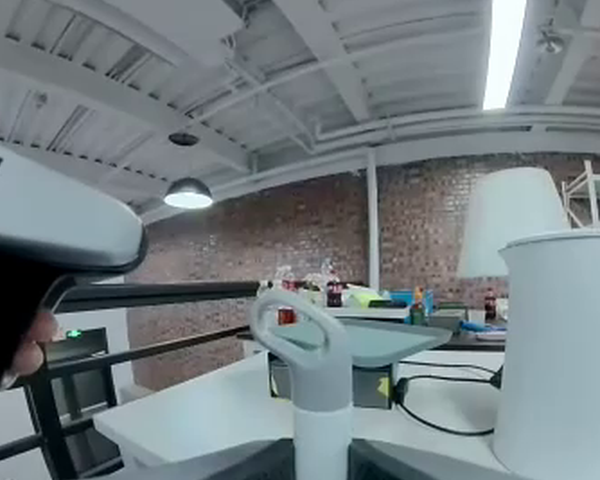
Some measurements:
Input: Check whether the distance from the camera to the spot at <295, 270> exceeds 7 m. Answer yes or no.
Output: No.
